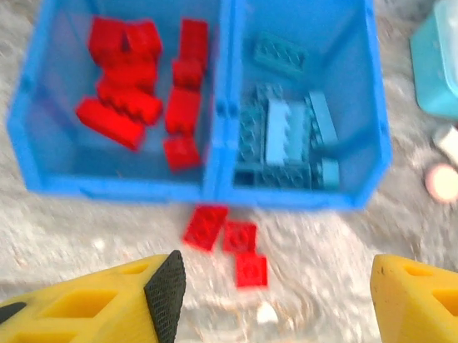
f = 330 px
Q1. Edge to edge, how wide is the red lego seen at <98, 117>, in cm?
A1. about 2.5 cm

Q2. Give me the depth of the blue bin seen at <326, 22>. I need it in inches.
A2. about 15.2 in

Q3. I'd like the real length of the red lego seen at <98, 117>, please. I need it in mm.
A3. about 67 mm

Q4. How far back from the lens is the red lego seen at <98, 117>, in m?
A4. about 0.314 m

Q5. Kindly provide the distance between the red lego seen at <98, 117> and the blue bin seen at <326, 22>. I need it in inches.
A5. about 10.7 in

